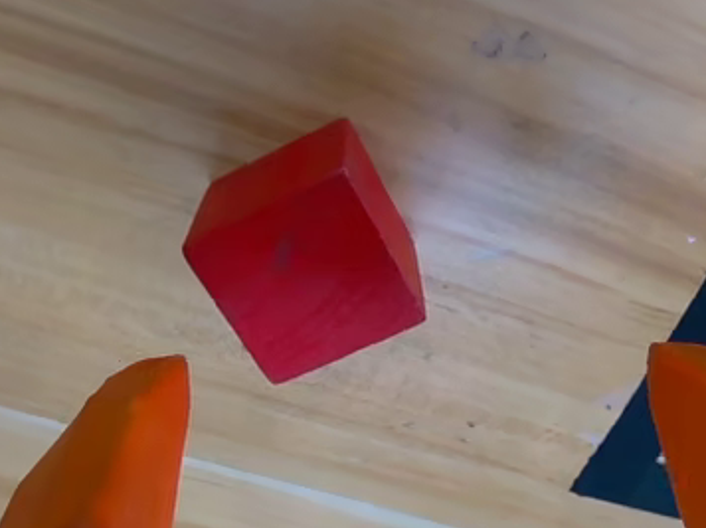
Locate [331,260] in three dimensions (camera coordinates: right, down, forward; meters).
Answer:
(-0.004, -0.001, 0.167)

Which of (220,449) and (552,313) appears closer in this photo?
(552,313)

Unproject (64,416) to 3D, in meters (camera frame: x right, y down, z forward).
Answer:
(-0.087, 0.046, 0.234)

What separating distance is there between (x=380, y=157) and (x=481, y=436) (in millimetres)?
94

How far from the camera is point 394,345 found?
222 mm

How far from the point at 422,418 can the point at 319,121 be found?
94mm

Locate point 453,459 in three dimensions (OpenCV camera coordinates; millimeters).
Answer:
(32, 62, 240)

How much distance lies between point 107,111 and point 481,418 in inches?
5.32

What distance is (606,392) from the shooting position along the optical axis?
0.229 m

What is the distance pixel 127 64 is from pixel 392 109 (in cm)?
6.4

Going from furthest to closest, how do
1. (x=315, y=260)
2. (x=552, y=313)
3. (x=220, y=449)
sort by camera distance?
1. (x=220, y=449)
2. (x=552, y=313)
3. (x=315, y=260)

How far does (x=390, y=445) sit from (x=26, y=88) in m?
0.141

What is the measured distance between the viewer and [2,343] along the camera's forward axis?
8.79 inches

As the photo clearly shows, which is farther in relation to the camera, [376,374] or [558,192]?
[376,374]

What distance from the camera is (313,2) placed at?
18.5 centimetres

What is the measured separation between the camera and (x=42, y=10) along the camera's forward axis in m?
0.186

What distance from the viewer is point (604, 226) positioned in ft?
0.678

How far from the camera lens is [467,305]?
21.7 centimetres

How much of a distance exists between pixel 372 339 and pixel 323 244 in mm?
25

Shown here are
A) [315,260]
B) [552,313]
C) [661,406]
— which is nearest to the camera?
[661,406]

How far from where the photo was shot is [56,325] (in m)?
0.221

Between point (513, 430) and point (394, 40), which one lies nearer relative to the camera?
point (394, 40)

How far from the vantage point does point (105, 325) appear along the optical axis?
221mm
